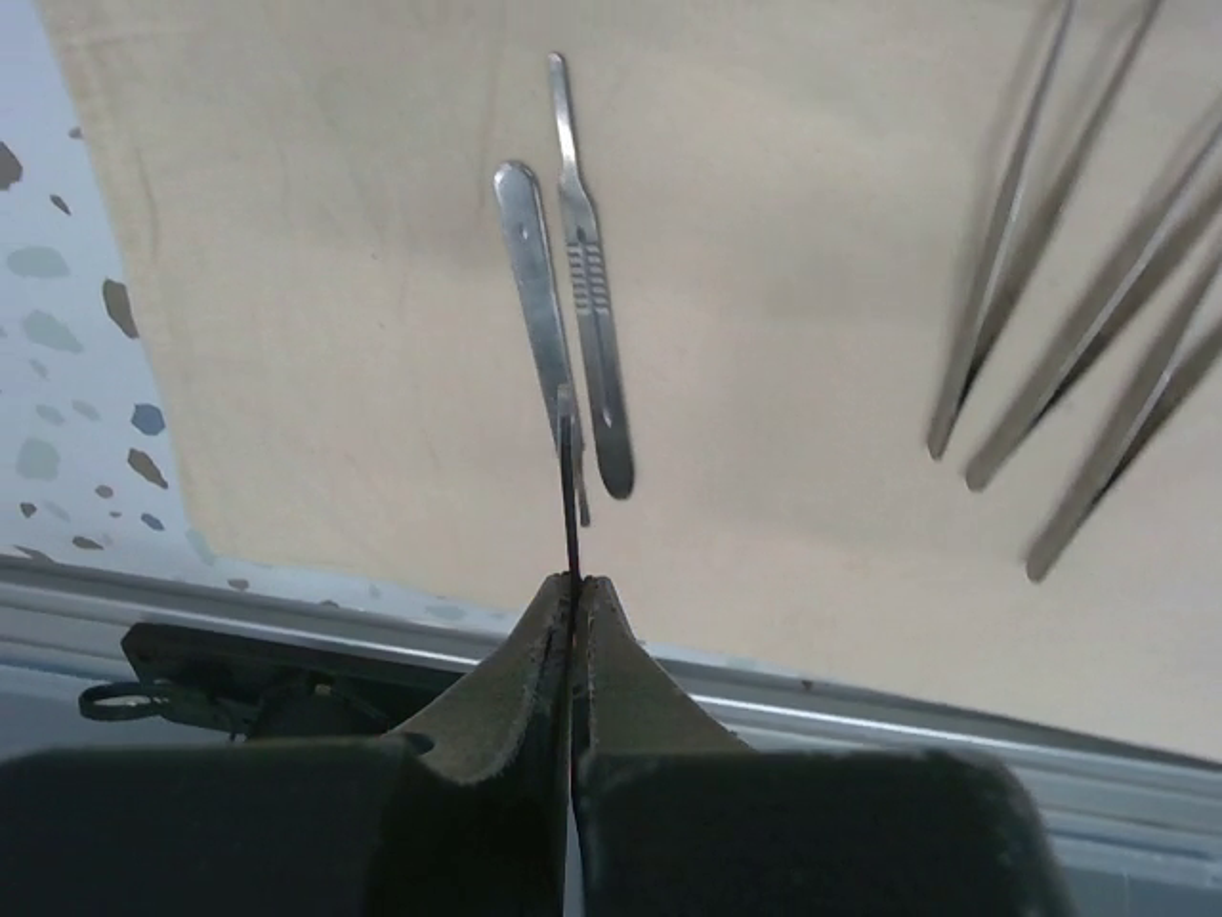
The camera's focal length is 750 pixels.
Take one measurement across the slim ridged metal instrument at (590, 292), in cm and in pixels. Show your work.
Real size ≈ 13.6 cm
Edge pixels: (556, 53), (620, 497)
Size in pixels = √((620 - 556)² + (497 - 53)²) = 449 px
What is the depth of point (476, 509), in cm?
27.1
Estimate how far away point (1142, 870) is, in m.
0.360
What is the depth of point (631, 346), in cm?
22.1
